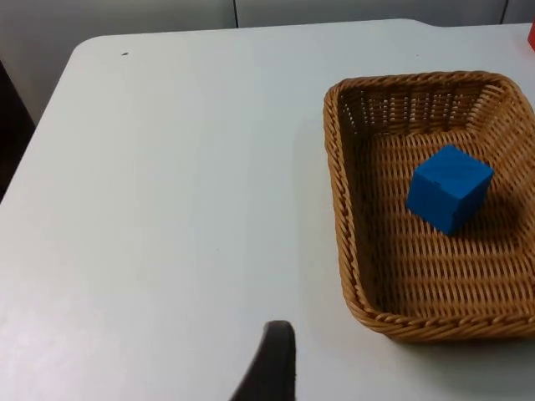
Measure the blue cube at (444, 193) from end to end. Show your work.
Actual size ~ 7.2 cm
Endpoints: (428, 222), (467, 153)
Apparent size = sqrt((467 - 428)**2 + (222 - 153)**2) = 79 px
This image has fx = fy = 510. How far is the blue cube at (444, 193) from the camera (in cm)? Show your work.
Depth = focal length * actual size / apparent size = 510 * 7.2 / 79 = 46.5 cm
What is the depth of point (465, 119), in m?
0.566
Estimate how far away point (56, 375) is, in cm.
42.6
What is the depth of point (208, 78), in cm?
69.4
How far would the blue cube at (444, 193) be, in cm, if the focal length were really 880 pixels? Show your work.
Depth = focal length * actual size / apparent size = 880 * 7.2 / 79 = 80.2 cm
